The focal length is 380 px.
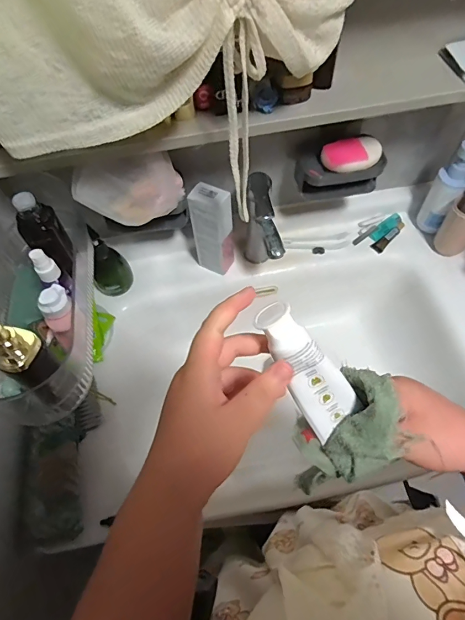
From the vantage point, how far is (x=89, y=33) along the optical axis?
0.306 metres

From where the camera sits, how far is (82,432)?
57.1 centimetres

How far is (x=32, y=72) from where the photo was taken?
1.126 ft

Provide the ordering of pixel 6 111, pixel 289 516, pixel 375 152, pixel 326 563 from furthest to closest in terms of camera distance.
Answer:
pixel 375 152 > pixel 289 516 > pixel 6 111 > pixel 326 563

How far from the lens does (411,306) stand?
2.347 feet

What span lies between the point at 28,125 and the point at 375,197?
627mm

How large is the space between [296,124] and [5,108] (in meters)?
0.320

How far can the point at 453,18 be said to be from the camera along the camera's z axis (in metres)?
0.507

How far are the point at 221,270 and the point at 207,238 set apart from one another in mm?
88

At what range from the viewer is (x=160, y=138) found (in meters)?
0.493

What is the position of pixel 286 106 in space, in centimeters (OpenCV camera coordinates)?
(6.9, -25.9, 49.0)

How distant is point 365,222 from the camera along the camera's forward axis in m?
0.780

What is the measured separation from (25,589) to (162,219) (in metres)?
0.541

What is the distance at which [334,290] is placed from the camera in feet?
2.451

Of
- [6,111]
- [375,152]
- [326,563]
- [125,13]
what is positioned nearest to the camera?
[326,563]

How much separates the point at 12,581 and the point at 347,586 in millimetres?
496

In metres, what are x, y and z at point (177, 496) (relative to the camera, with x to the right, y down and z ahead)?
(-0.034, 0.116, 0.239)

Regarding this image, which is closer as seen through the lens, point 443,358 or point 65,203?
point 65,203

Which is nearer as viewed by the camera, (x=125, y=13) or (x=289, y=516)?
(x=125, y=13)

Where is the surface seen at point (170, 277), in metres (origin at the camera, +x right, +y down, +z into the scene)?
(-0.123, -0.064, 0.762)

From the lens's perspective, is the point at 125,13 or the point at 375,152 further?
the point at 375,152

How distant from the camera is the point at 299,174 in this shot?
0.638 metres

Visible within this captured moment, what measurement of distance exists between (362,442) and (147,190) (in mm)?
438
